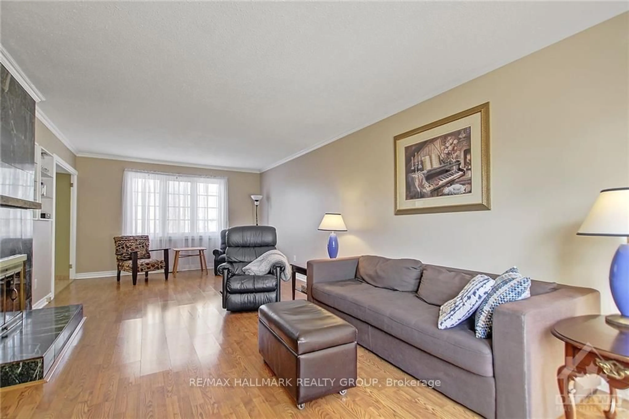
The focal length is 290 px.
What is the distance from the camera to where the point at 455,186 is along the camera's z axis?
2.80 meters

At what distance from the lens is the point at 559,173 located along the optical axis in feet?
6.93

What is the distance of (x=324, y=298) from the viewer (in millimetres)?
3031

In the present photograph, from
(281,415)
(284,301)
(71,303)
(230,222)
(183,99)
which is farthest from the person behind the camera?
(230,222)

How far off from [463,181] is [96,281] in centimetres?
627

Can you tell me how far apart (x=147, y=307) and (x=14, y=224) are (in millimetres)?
1673

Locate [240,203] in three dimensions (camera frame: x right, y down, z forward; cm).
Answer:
(-187, -15, 744)

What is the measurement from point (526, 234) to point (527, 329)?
108cm

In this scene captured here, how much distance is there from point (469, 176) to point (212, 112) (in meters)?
2.94

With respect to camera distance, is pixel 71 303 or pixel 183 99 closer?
pixel 183 99

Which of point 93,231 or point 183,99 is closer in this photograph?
point 183,99

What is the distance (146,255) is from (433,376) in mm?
5717

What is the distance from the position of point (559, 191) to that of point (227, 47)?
2.66 meters

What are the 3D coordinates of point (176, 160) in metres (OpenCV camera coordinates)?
(-2.98, -1.06, 6.36)

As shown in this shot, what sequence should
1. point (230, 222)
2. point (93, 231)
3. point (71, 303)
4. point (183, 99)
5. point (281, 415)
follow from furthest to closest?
1. point (230, 222)
2. point (93, 231)
3. point (71, 303)
4. point (183, 99)
5. point (281, 415)

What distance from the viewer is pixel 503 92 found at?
96.7 inches

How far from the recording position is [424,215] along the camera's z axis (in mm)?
3117

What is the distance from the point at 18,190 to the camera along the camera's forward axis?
8.76 feet

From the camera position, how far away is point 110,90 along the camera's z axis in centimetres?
296

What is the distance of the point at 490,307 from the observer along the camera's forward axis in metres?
1.74

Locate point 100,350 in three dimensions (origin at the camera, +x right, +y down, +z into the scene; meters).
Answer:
(-1.82, 1.20, 2.51)

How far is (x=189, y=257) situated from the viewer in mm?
6715

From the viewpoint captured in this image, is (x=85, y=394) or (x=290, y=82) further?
(x=290, y=82)
